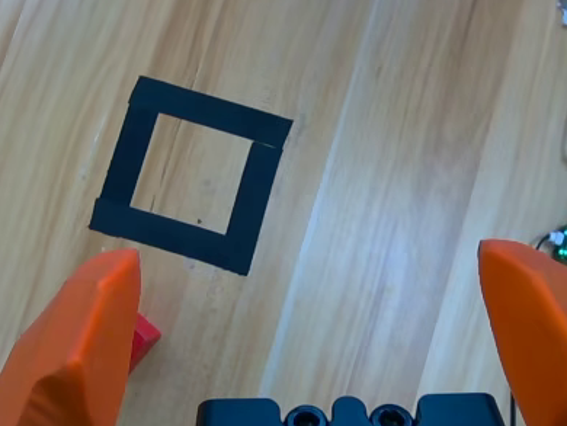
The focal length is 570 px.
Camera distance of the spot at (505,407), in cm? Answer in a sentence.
The spot at (505,407) sits about 33.9 centimeters away.
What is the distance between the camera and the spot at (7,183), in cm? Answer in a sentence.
Its depth is about 35.8 centimeters.
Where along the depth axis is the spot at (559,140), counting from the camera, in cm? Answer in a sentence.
It's 36.1 centimeters away.
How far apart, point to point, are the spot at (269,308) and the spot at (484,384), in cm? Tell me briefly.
Roughly 13.7 centimeters in a straight line.
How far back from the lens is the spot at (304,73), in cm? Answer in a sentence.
Its depth is about 36.7 centimeters.
